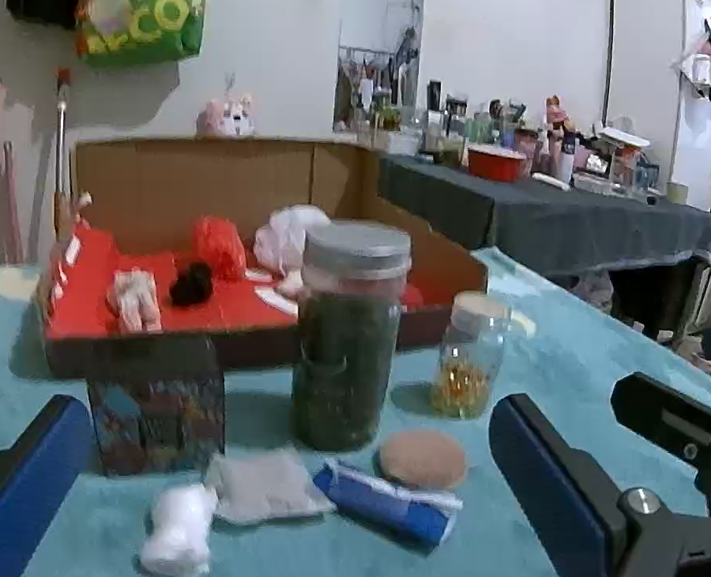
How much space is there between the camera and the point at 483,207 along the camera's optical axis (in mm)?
980

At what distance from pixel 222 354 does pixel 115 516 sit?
150 mm

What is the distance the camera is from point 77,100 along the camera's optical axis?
3.625 ft

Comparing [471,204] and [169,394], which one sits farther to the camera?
[471,204]

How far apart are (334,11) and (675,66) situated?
1.36 meters

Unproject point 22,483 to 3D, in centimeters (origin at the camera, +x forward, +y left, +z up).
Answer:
(6.9, 6.0, -3.8)

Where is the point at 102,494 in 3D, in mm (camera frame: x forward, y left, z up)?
(209, 126, -109)

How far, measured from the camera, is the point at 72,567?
16.3 centimetres

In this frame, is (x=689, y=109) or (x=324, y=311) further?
(x=689, y=109)

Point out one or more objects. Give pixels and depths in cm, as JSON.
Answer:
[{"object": "white cotton wad", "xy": [179, 533], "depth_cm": 18.0}, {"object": "rolled blue-and-white cloth", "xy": [387, 503], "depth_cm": 22.4}, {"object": "round tan sponge", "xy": [424, 458], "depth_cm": 26.8}, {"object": "dark printed box", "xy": [158, 407], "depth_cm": 21.7}, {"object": "black pom", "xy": [191, 283], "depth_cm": 41.0}]

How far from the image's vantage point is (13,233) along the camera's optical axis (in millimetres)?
1130

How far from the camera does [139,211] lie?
0.51m

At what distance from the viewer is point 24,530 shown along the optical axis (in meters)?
0.07

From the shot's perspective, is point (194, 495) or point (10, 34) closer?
point (194, 495)

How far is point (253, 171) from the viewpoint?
545 mm

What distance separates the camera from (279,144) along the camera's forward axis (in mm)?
546

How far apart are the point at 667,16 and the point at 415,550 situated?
2.14m

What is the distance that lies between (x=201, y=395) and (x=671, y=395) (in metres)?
0.20
